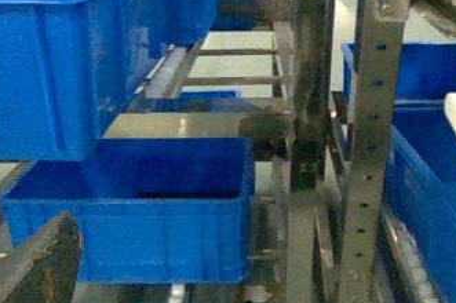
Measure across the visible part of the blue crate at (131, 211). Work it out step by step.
Actual span ≈ 41.3 cm
Edges: (3, 213), (248, 210)
Span in the image = √((248 − 3)² + (213 − 210)²) = 245 px
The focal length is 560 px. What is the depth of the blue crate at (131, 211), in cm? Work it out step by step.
Distance = focal length × actual span / span in the image = 560 × 41.3 / 245 = 94.4 cm
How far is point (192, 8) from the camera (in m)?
0.990
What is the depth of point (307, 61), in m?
0.666
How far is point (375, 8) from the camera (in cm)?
65.8
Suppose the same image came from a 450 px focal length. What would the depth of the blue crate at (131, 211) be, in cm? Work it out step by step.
Distance = focal length × actual span / span in the image = 450 × 41.3 / 245 = 75.9 cm
